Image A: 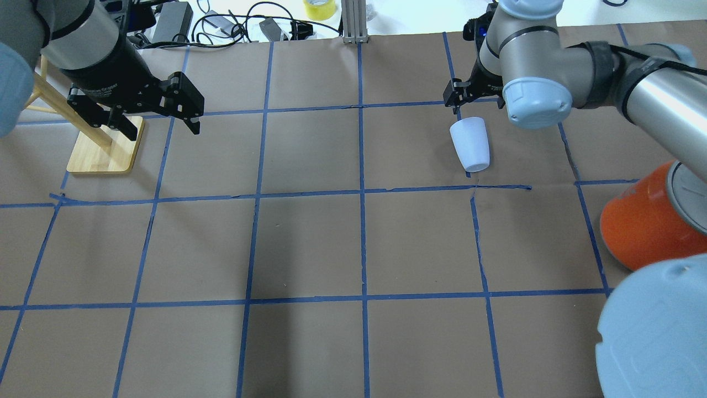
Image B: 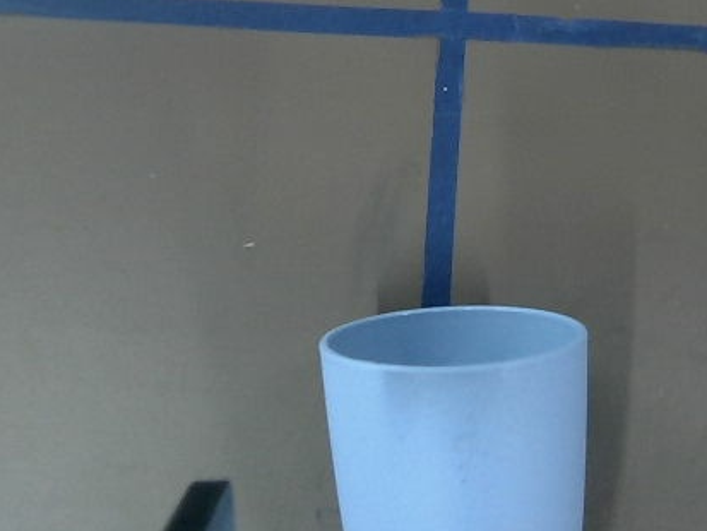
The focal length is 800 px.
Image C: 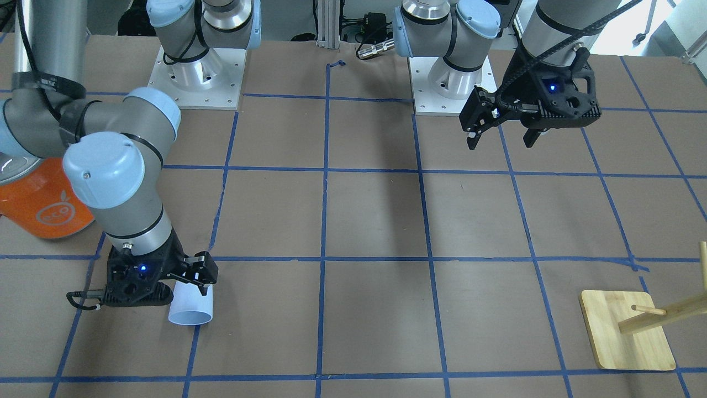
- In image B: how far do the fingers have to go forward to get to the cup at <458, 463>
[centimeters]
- about 4.2 centimeters
